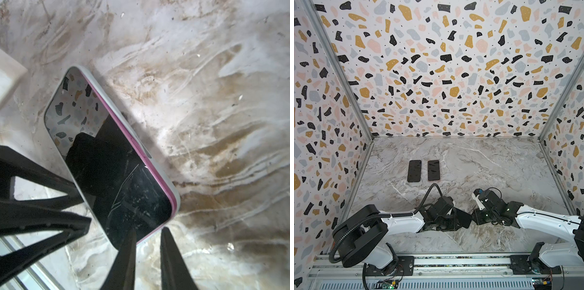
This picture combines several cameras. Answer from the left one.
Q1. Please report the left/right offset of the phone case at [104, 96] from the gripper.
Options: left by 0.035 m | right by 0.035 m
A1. left by 0.035 m

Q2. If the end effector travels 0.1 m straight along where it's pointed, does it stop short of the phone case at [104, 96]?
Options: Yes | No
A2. No

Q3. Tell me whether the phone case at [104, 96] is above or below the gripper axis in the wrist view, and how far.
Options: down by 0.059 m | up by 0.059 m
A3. up by 0.059 m

